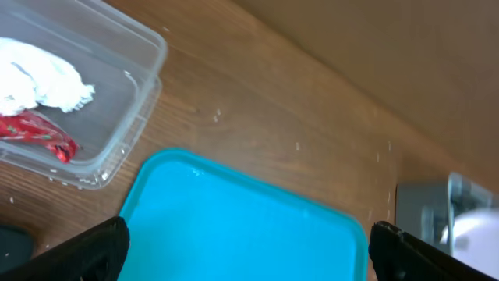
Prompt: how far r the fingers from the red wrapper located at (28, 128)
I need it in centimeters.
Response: 31.1 centimeters in a straight line.

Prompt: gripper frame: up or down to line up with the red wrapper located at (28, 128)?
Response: Shift down.

